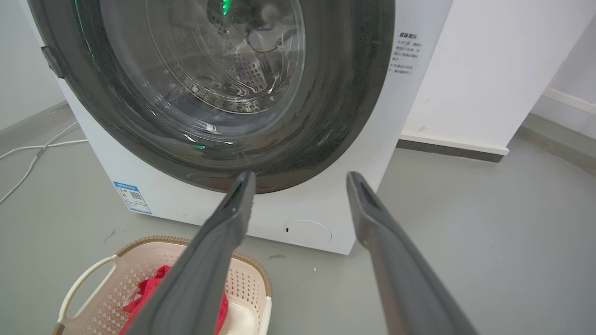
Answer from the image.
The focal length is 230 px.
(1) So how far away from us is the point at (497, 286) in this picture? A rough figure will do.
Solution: Around 56cm.
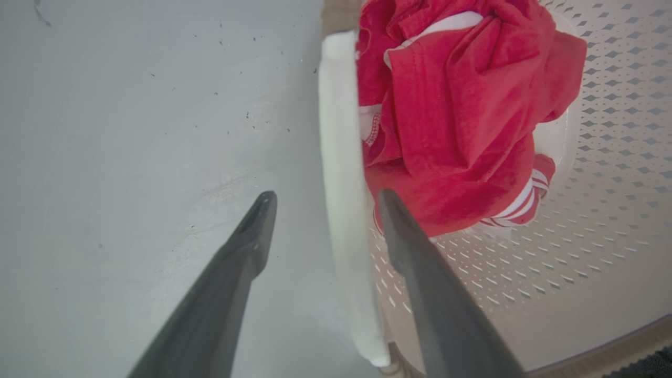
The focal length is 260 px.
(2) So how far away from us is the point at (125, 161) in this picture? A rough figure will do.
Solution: Around 24cm.
